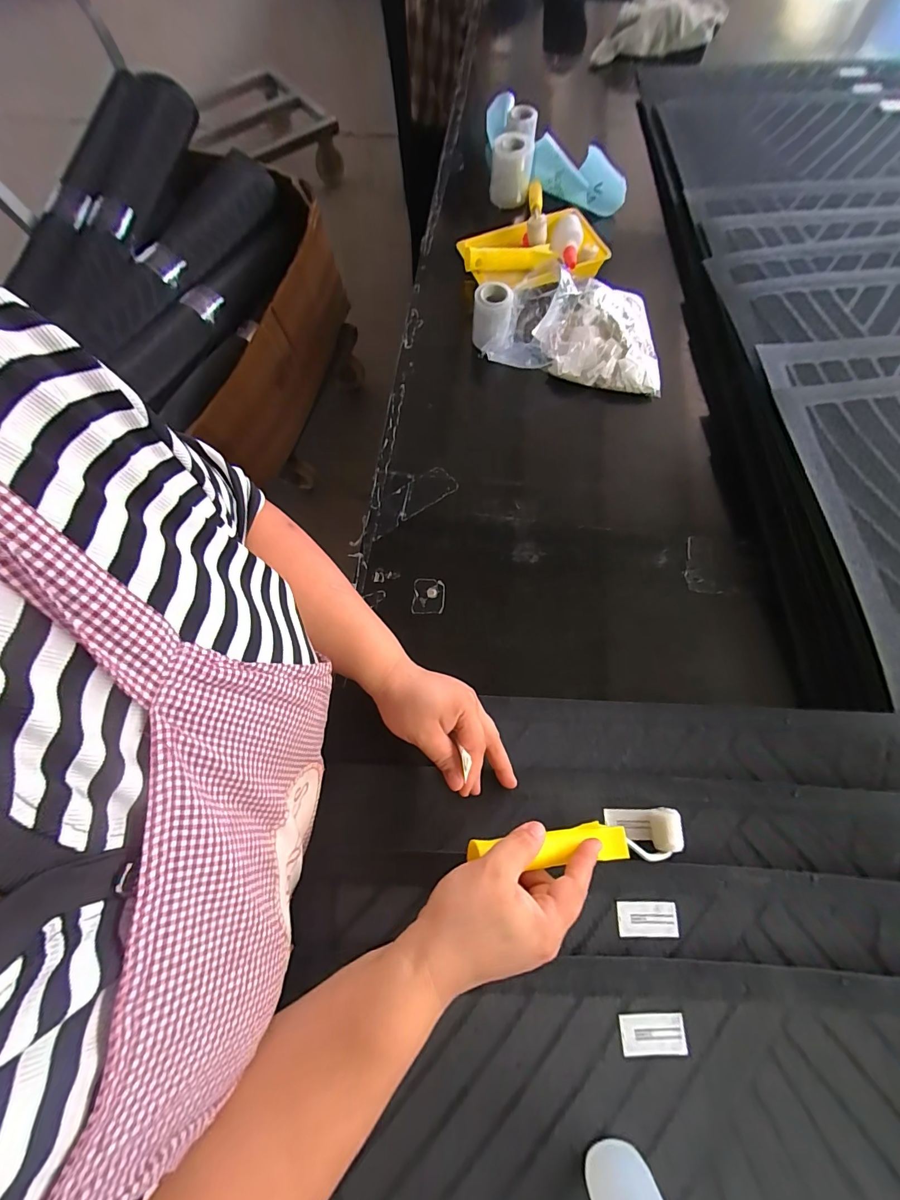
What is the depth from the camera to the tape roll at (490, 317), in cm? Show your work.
Edges: (491, 281), (484, 354)
Physical size parallel to the image plane ≈ 9.9 cm
Size in the image = sqrt((491 - 484)^2 + (354 - 281)^2) = 73 px
Focal length ≈ 410 px
Depth = focal length * physical size / size in the image = 410 * 9.9 / 73 = 55.6 cm
